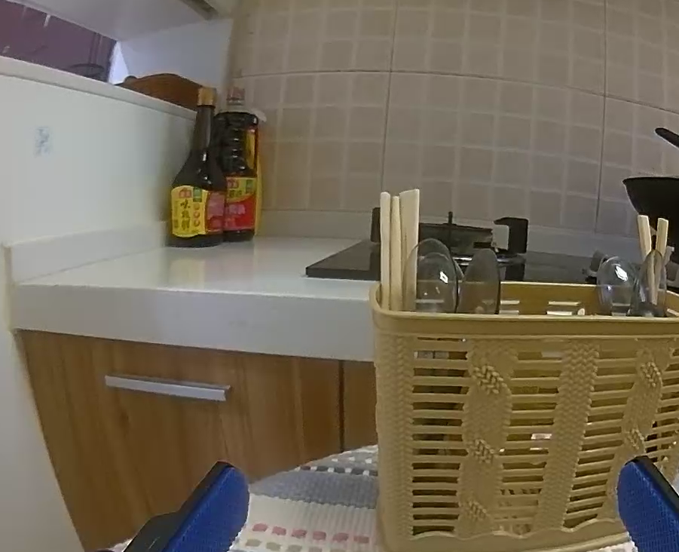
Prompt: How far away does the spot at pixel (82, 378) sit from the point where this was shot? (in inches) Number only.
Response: 17.3

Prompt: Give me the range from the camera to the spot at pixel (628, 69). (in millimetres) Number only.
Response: 783

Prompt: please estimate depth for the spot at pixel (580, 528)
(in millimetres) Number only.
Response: 204

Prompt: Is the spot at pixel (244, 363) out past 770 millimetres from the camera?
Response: No.

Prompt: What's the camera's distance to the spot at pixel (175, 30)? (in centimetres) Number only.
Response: 93.5

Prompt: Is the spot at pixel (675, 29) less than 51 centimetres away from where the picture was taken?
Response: No.

